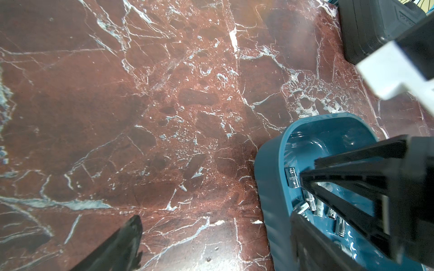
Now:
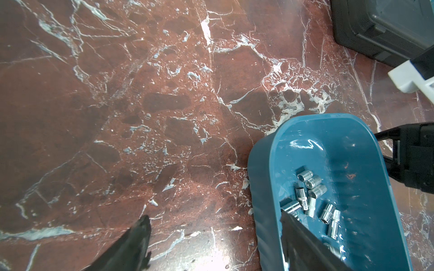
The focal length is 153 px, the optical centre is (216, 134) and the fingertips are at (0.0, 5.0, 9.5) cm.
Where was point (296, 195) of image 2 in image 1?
[303, 196]
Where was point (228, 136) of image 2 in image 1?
[250, 134]
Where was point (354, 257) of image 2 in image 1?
[365, 254]
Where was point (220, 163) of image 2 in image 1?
[244, 157]
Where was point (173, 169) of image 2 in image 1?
[201, 158]
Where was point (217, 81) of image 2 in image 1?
[242, 84]
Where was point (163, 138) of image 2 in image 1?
[194, 129]
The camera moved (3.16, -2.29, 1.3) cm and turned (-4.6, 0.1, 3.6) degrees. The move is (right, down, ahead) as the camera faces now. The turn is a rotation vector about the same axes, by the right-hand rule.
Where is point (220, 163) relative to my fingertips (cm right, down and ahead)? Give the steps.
In image 1: (244, 157)
Lens distortion: small
Without the rotation = (244, 157) rotated by (4.6, -0.1, -3.6) degrees = (244, 143)
Shift in x = 244 - 220 = 24 px
Pixels from centre = 244 - 216 = 28 px
Depth = (focal length * move right - pixels from centre * move ahead) / shift = (153 * 3.16 - 28 * 1.3) / 24 = (483.48 - 36.4) / 24 = 447.08 / 24 = 18.6 cm
Right of the camera ~ 0.5 cm
Down from the camera ~ 3.2 cm
From the fingertips = (right, down, depth) - fingertips = (0.5, 3.2, 18.6) - (0.0, 5.0, 9.5) = (0.5, -1.8, 9.1) cm
Between the fingers? no
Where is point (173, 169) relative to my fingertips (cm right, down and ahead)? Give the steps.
In image 1: (201, 158)
Lens distortion: small
Without the rotation = (201, 158) rotated by (4.6, -0.1, -3.6) degrees = (202, 146)
Shift in x = 202 - 173 = 29 px
Pixels from centre = 202 - 216 = -14 px
Depth = (focal length * move right - pixels from centre * move ahead) / shift = (153 * 3.16 - (-14) * 1.3) / 29 = (483.48 - (-18.2)) / 29 = 501.68 / 29 = 17.3 cm
Right of the camera ~ -5.0 cm
Down from the camera ~ 3.7 cm
From the fingertips = (right, down, depth) - fingertips = (-5.0, 3.7, 17.3) - (0.0, 5.0, 9.5) = (-5.0, -1.3, 7.8) cm
Between the fingers? no
